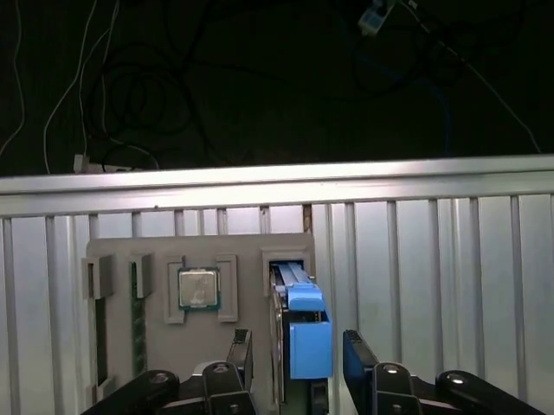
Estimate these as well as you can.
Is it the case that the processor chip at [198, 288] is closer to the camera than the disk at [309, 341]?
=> No.
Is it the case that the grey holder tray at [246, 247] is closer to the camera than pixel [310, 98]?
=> Yes.
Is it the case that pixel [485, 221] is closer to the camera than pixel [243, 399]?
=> No.
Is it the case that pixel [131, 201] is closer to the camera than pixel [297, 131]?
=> Yes.
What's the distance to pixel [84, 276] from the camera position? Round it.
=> 28 cm.
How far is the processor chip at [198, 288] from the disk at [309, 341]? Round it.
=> 16 cm.
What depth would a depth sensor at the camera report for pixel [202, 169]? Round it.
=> 31 cm.
